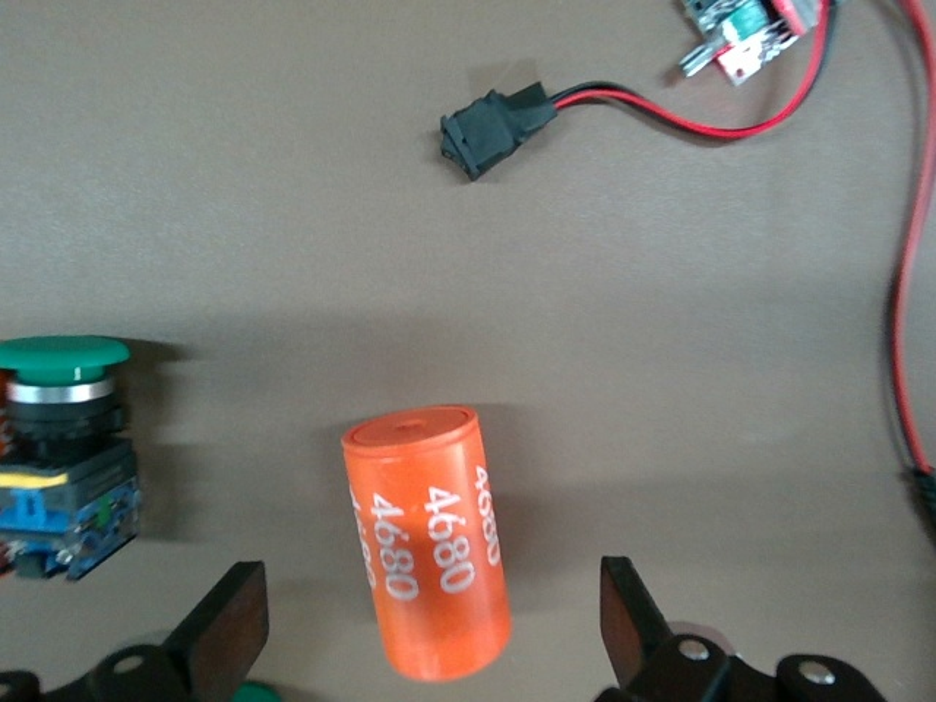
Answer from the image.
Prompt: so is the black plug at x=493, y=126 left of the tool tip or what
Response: no

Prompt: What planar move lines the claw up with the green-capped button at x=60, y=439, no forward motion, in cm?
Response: left by 12.7, up by 3.3

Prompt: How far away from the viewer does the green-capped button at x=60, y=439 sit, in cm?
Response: 18.7

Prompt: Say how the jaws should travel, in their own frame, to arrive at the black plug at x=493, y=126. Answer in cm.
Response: right by 1.7, up by 13.5, forward by 3.3

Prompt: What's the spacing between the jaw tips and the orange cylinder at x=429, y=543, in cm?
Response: 1.2

